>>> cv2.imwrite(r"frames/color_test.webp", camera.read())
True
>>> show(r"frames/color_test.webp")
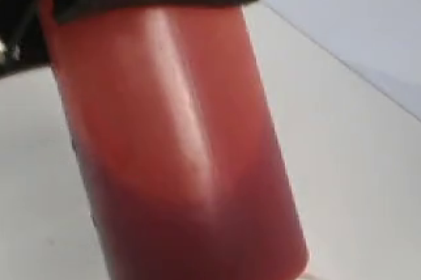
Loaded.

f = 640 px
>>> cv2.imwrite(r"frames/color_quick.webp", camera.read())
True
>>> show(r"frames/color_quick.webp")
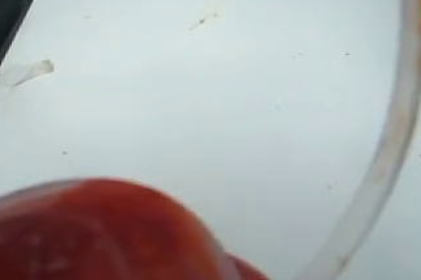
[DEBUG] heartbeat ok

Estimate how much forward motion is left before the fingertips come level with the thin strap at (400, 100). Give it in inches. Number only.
7.5

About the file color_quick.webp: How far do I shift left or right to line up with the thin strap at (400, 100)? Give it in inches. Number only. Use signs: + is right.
3.8

